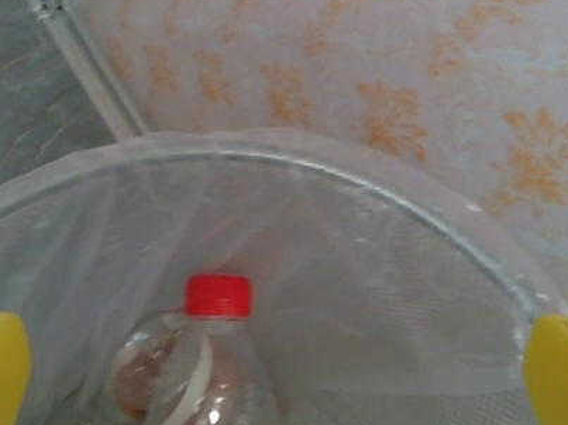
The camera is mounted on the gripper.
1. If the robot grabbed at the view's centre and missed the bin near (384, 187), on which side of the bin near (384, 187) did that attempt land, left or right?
left
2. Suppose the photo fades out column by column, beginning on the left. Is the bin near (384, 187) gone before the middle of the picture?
no
